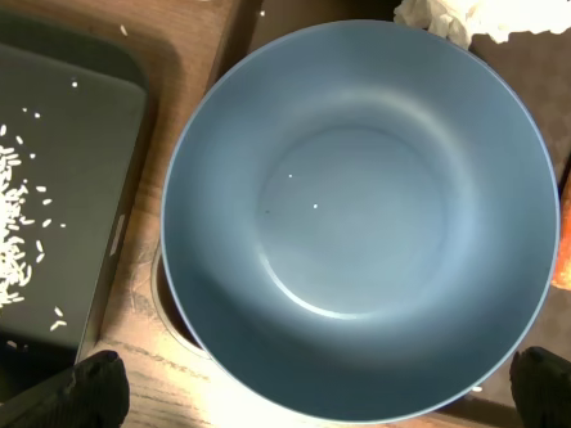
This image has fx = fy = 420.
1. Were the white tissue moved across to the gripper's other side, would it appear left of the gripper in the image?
yes
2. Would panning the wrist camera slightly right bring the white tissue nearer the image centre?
yes
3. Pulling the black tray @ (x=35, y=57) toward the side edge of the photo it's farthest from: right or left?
right
